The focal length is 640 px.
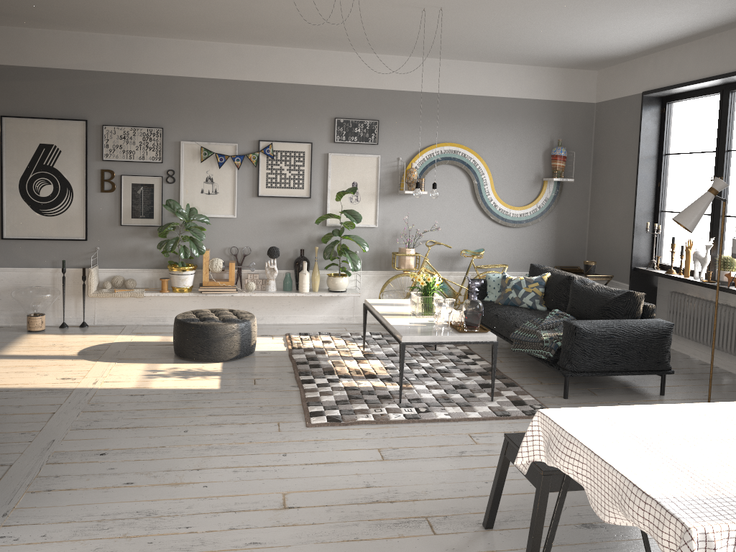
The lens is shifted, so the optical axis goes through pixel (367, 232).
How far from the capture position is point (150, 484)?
128 inches

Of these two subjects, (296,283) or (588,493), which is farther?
(296,283)

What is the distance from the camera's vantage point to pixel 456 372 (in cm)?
535

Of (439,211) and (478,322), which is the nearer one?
(478,322)

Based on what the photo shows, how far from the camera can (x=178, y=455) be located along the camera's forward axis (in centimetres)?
361

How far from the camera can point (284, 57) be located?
268 inches

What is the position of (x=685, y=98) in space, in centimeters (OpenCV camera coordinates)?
(314, -132, 628)

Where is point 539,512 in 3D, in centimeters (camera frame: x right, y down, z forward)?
(68, 111, 253)

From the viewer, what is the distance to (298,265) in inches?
269

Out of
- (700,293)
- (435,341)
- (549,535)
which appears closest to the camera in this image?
(549,535)

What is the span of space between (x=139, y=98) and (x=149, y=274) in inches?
72.7

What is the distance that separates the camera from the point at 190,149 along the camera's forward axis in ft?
21.9

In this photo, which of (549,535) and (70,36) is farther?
(70,36)

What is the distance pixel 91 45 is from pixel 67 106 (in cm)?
66

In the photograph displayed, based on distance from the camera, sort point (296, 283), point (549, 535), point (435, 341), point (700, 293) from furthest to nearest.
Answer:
point (296, 283) > point (700, 293) > point (435, 341) > point (549, 535)

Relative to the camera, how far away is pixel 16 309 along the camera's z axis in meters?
6.52

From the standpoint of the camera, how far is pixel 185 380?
16.2 ft

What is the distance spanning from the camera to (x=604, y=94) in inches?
289

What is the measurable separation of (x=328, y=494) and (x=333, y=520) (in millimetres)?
253

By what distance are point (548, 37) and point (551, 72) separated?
150 cm

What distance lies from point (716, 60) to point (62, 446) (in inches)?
232

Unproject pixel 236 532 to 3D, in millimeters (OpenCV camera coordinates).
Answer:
(-588, 1338, 2833)

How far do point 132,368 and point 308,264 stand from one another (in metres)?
2.25
